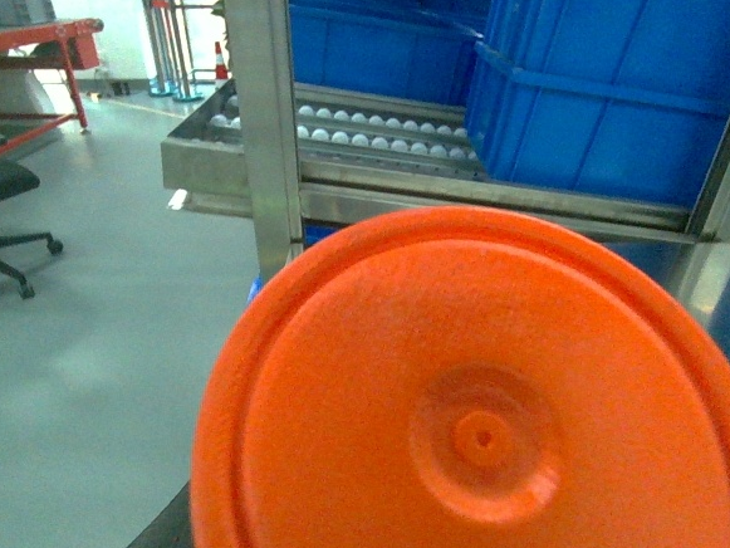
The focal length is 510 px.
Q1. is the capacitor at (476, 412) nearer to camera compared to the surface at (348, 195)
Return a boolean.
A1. True

